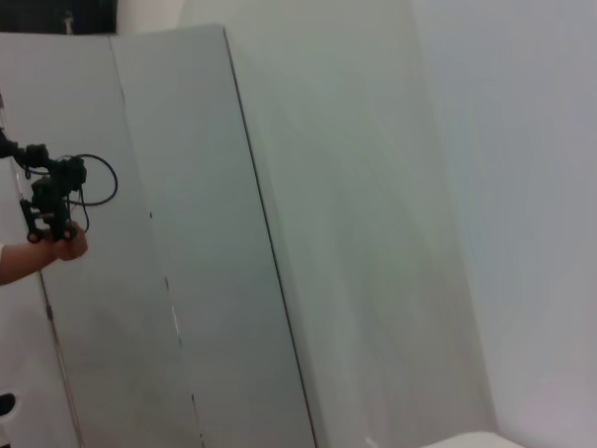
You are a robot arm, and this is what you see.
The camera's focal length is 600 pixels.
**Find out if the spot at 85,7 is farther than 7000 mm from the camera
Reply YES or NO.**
NO.

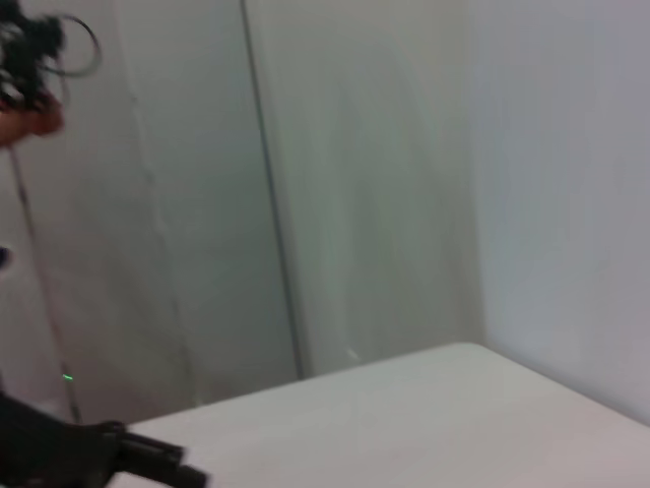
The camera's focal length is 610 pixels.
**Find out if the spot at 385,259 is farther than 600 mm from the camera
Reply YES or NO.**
YES.

